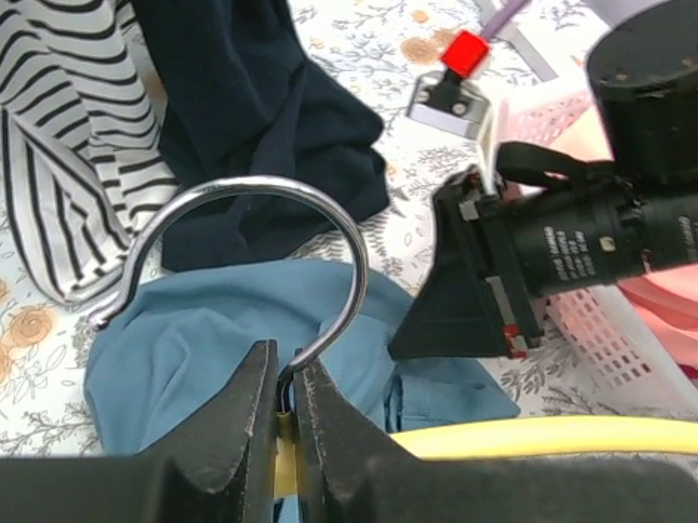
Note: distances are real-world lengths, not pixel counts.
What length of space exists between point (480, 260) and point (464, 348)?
0.067m

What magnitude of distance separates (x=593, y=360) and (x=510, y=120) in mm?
188

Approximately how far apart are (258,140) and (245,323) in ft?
0.442

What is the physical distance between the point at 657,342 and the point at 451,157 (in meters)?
0.253

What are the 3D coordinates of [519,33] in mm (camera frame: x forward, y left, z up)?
(640, -178, 239)

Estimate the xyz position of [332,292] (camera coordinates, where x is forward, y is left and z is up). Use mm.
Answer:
(413, 12, -22)

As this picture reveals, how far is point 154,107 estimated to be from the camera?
372mm

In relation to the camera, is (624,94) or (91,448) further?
(91,448)

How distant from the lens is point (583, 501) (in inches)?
1.31

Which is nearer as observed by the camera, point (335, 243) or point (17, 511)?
point (17, 511)

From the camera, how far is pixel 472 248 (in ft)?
1.024

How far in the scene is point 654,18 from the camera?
24.9cm

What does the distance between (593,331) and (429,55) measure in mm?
335

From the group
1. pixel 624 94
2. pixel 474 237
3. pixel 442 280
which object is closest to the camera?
pixel 624 94

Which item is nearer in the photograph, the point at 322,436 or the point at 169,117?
the point at 322,436

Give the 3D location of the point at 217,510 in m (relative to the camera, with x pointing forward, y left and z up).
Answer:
(0.056, 0.013, -0.025)

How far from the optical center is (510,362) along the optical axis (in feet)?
1.503

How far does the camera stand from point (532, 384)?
0.452 metres

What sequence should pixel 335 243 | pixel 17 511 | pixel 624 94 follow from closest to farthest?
1. pixel 17 511
2. pixel 624 94
3. pixel 335 243

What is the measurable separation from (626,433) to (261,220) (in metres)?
0.312

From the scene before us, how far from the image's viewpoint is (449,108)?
303 millimetres

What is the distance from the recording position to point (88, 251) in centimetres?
40.6

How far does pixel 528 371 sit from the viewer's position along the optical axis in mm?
457
